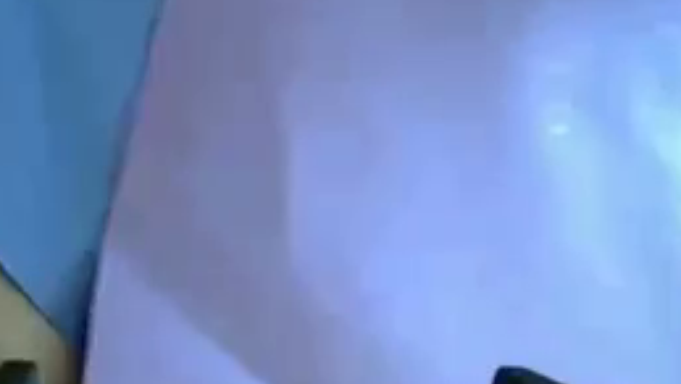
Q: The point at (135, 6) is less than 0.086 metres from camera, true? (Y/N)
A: N
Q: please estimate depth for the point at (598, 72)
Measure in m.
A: 0.217 metres
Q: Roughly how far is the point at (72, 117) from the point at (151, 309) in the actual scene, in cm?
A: 2.6 centimetres
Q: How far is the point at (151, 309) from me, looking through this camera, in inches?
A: 4.1 inches
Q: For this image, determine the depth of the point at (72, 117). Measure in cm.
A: 9.9 centimetres
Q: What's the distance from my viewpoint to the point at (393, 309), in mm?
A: 144 millimetres
